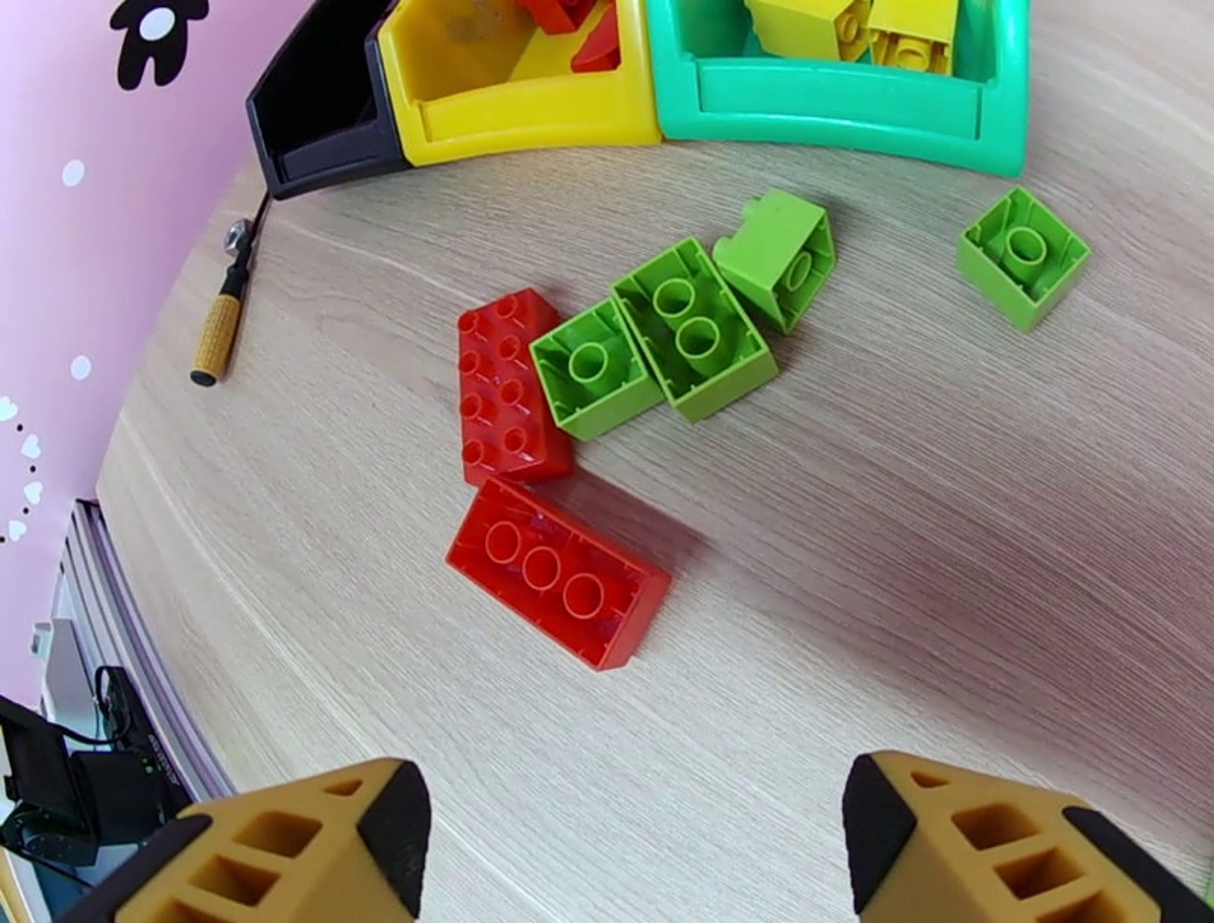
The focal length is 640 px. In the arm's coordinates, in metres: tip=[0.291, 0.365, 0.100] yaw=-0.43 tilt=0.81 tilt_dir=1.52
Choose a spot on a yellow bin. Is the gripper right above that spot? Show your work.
Yellow bin: pixel (490, 91)
Where the gripper would land: (753, 724)
Error right in the picture: about -0.072 m
Error up in the picture: about 0.222 m
Picture right, in the arm's axes = (cos(yaw), sin(yaw)) = (cos(-0.43), sin(-0.43)) = (0.909, -0.417)
Picture up, in the arm's axes = (-sin(yaw), cos(yaw)) = (0.417, 0.909)
Move = error right * picture right + error up * picture up = -0.072 * (0.909, -0.417) + 0.222 * (0.417, 0.909) = (0.027, 0.232) m
Goal = tip + move = (0.291, 0.365) + (0.027, 0.232) = (0.318, 0.597) m
Distance to move = sqrt(0.027^2 + 0.232^2) = 0.234 m
Lined up (within 0.02 m)? 0.234 >= 0.02, so no
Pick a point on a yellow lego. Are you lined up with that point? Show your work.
Yellow lego: pixel (912, 34)
Where the gripper would land: (753, 724)
Error right in the picture: about 0.085 m
Error up in the picture: about 0.211 m
Picture right, in the arm's axes = (cos(yaw), sin(yaw)) = (cos(-0.43), sin(-0.43)) = (0.909, -0.417)
Picture up, in the arm's axes = (-sin(yaw), cos(yaw)) = (0.417, 0.909)
Move = error right * picture right + error up * picture up = 0.085 * (0.909, -0.417) + 0.211 * (0.417, 0.909) = (0.165, 0.156) m
Goal = tip + move = (0.291, 0.365) + (0.165, 0.156) = (0.456, 0.521) m
Distance to move = sqrt(0.165^2 + 0.156^2) = 0.227 m
Lined up (within 0.02 m)? 0.227 >= 0.02, so no
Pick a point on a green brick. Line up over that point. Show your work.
Green brick: pixel (1022, 257)
Where the gripper would land: (753, 724)
Error right in the picture: about 0.097 m
Error up in the picture: about 0.127 m
Picture right, in the arm's axes = (cos(yaw), sin(yaw)) = (cos(-0.43), sin(-0.43)) = (0.909, -0.417)
Picture up, in the arm's axes = (-sin(yaw), cos(yaw)) = (0.417, 0.909)
Move = error right * picture right + error up * picture up = 0.097 * (0.909, -0.417) + 0.127 * (0.417, 0.909) = (0.141, 0.075) m
Goal = tip + move = (0.291, 0.365) + (0.141, 0.075) = (0.432, 0.440) m
Distance to move = sqrt(0.141^2 + 0.075^2) = 0.160 m
Lined up to begin with (within 0.02 m)? 0.160 >= 0.02, so no
